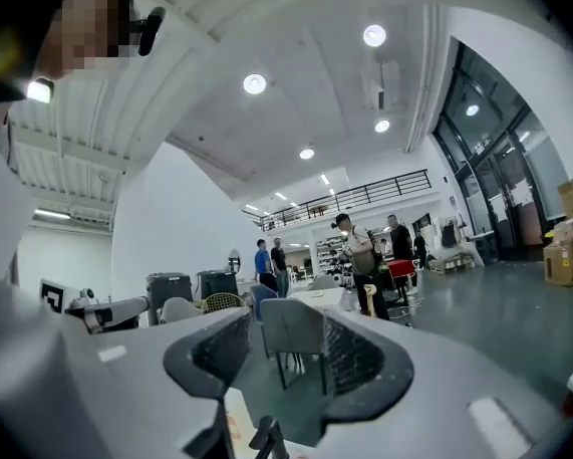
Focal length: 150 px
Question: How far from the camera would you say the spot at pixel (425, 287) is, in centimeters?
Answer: 244.7 centimeters

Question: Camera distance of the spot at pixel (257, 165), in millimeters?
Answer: 6628 millimeters

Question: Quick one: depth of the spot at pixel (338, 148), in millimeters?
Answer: 5749 millimeters

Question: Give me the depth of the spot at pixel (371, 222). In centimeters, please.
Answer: 528.1 centimeters

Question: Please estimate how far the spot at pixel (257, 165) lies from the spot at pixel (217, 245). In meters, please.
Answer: 4.863 meters

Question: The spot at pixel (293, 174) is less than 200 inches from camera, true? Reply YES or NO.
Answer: NO

